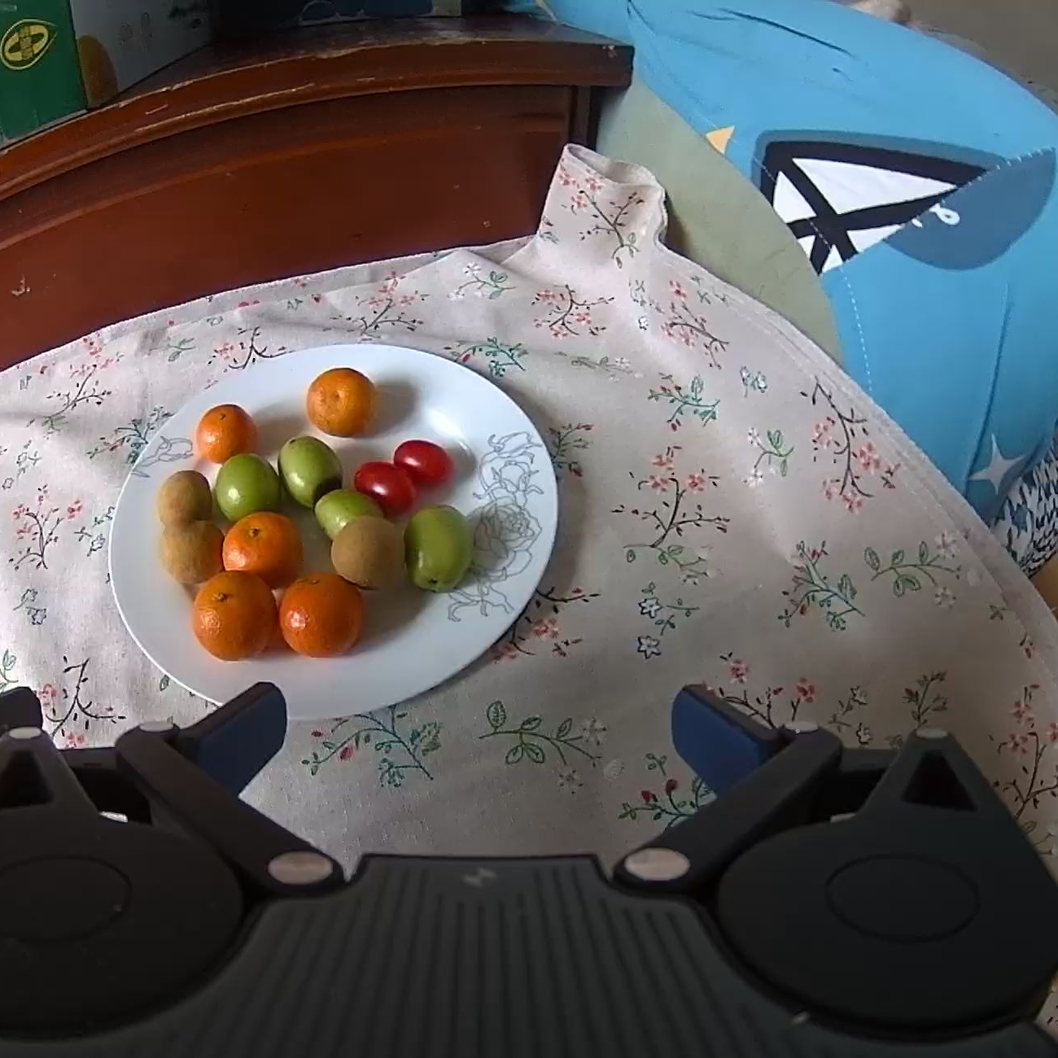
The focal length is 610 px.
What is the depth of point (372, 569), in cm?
21.8
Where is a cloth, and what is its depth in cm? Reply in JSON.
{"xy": [759, 538], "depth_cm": 26.3}
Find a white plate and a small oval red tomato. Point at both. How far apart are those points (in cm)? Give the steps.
White plate: pixel (420, 637), depth: about 22.4 cm
Small oval red tomato: pixel (425, 461), depth: about 26.3 cm
Offset across the image: about 7.1 cm
Depth offset = 26.3 - 22.4 = 3.9 cm
Distance = sqrt(offset across the image^2 + depth offset^2) = sqrt(7.1^2 + 3.9^2) = 8.1 cm
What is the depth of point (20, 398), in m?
0.318
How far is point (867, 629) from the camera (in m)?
0.226
